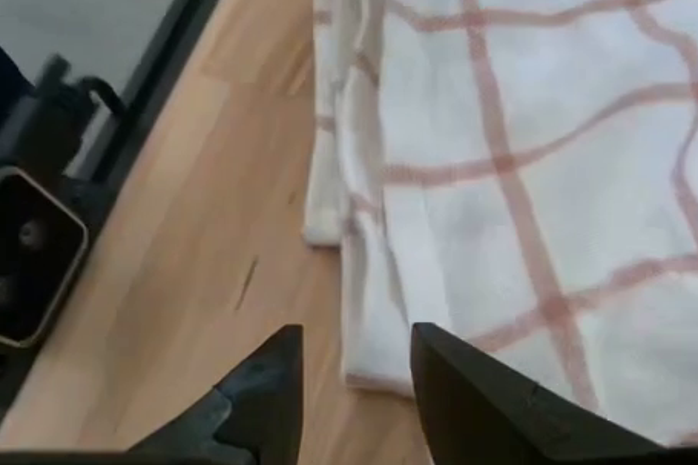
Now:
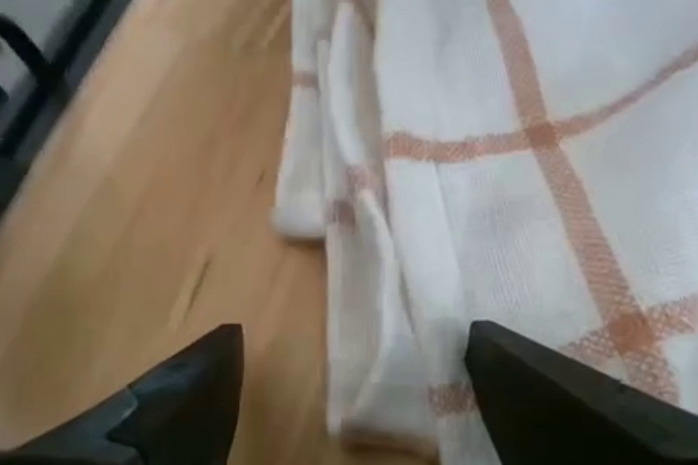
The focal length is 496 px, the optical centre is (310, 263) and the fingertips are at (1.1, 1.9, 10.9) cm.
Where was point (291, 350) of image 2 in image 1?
[316, 325]
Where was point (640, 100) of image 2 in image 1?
[577, 139]
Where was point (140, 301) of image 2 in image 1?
[206, 291]
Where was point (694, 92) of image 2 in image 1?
[618, 134]
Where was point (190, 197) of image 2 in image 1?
[240, 213]
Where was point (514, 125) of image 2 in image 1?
[484, 155]
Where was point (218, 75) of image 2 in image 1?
[258, 118]
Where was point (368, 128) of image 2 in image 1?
[372, 161]
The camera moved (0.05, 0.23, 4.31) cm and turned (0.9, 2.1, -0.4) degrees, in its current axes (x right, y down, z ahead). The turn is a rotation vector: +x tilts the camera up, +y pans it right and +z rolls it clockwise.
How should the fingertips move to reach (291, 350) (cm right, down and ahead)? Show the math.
In image 1: (316, 325)
Lens distortion: small
With the camera's turn undone = (316, 325) rotated by (-0.9, -2.1, 0.4) degrees = (297, 333)
Shift in y = 333 − 350 = -17 px
Pixels from centre = 333 − 263 = 70 px
Depth = (focal length × move down − pixels from centre × move ahead) ÷ shift = (496 × 0.23 − 70 × 4.31) ÷ (-17) = (114.08 − 301.7) ÷ (-17) = -187.62 ÷ (-17) = 11.0 cm
Right of the camera = (x − centre x) × depth ÷ focal length = (291 − 310) × 11.0 ÷ 496 = -0.4 cm
Down from the camera = (y − centre y) × depth ÷ focal length = (350 − 263) × 11.0 ÷ 496 = 1.9 cm
Offset = (right, down, depth) − fingertips = (-0.4, 1.9, 11.0) − (1.1, 1.9, 10.9) = (-1.5, 0.0, 0.1) cm
Would closing now pinch that exact spot? yes
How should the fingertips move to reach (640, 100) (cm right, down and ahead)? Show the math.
In image 1: (577, 139)
Lens distortion: small
With the camera's turn undone = (577, 139) rotated by (-0.9, -2.1, 0.4) degrees = (554, 151)
Shift in x = 554 − 640 = -86 px
Pixels from centre = 554 − 310 = 244 px
Depth = (focal length × move right − pixels from centre × move ahead) ÷ shift = (496 × 0.05 − 244 × 4.31) ÷ (-86) = (24.8 − 1051.64) ÷ (-86) = -1026.84 ÷ (-86) = 11.9 cm
Right of the camera = (x − centre x) × depth ÷ focal length = (640 − 310) × 11.9 ÷ 496 = 7.9 cm
Down from the camera = (y − centre y) × depth ÷ focal length = (100 − 263) × 11.9 ÷ 496 = -3.9 cm
Offset = (right, down, depth) − fingertips = (7.9, -3.9, 11.9) − (1.1, 1.9, 10.9) = (6.8, -5.8, 1.0) cm
Would closing now pinch that exact spot? no
